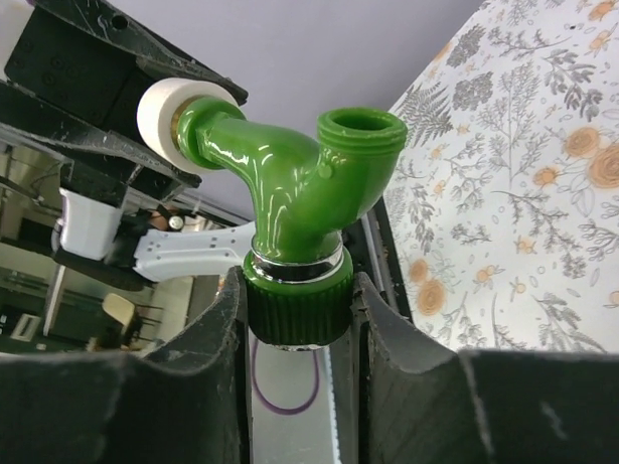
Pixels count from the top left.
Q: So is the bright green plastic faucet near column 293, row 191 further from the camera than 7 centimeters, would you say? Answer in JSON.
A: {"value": true}
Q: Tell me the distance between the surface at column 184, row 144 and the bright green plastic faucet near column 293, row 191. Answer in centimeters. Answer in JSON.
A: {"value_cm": 5.9}
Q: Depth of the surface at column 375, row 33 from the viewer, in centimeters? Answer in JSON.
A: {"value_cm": 62.1}
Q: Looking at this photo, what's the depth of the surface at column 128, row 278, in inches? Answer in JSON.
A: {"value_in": 21.0}
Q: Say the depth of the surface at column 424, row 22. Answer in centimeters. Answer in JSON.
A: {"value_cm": 61.1}
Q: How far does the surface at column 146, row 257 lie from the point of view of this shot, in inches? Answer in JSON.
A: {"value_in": 20.5}
